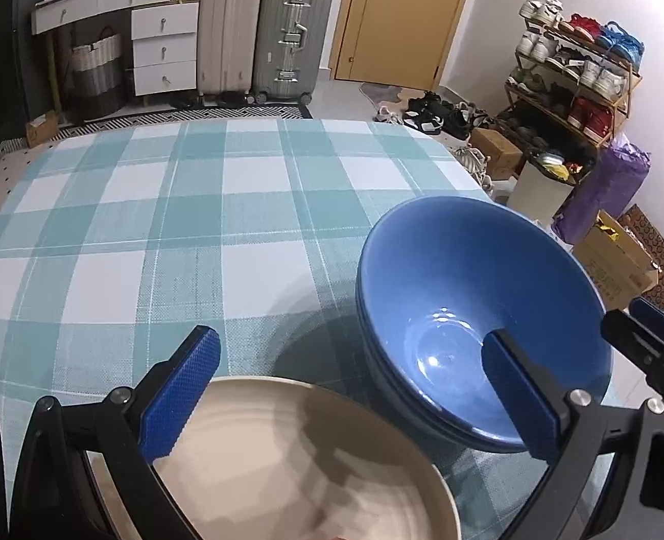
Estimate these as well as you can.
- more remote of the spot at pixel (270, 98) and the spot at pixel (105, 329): the spot at pixel (270, 98)
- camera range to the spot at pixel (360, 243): 353 mm
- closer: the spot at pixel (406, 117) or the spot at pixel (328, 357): the spot at pixel (328, 357)
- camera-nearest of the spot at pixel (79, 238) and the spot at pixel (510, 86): the spot at pixel (79, 238)
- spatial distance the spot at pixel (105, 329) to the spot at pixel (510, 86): 2227 mm
